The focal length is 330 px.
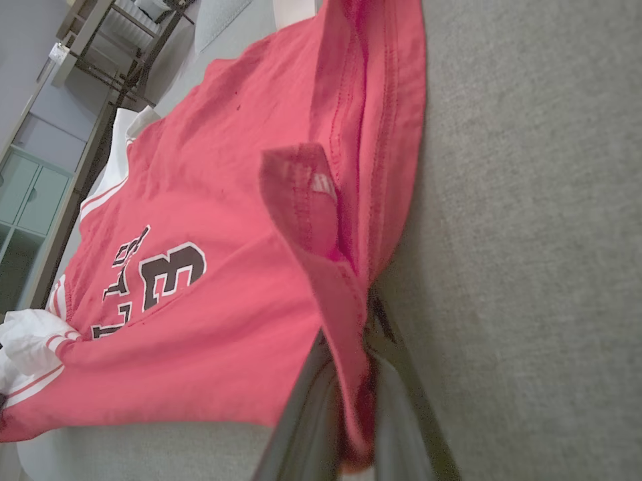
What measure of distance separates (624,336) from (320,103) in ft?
0.57

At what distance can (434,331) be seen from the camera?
11.3 cm

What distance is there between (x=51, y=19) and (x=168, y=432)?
3372 millimetres

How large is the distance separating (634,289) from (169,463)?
237mm

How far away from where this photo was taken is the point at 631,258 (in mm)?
81

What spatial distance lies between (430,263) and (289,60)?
20.5cm

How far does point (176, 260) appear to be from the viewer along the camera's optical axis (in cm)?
24.8

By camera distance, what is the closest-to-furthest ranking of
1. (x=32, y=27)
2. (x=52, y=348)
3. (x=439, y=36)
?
1. (x=439, y=36)
2. (x=52, y=348)
3. (x=32, y=27)

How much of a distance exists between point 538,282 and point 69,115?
9.027ft

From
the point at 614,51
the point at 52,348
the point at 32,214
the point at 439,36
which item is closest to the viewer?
the point at 614,51

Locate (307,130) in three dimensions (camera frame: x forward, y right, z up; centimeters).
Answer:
(19.3, -0.7, 6.1)

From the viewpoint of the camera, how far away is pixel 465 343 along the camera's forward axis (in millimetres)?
104

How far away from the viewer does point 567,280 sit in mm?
89

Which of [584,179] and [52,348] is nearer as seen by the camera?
[584,179]

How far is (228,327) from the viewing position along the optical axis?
0.18 meters

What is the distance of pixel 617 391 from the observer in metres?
0.07

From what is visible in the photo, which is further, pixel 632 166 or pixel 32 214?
pixel 32 214

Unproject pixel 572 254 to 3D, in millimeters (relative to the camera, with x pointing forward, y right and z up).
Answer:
(91, 75, -4)

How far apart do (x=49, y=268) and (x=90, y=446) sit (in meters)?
2.17

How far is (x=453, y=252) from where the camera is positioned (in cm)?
11.9

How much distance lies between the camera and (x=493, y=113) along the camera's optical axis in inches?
4.98

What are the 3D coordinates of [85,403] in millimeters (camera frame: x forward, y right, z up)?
(244, -170, -118)
